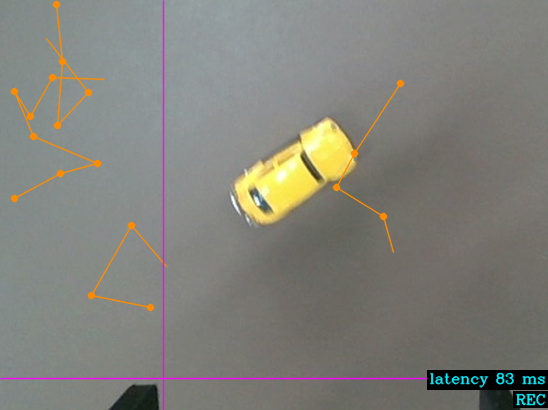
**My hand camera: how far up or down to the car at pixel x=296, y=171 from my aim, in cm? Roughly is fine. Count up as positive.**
5

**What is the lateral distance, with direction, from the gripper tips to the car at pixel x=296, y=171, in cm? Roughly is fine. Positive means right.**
-4

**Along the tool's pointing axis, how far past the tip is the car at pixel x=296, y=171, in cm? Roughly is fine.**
28

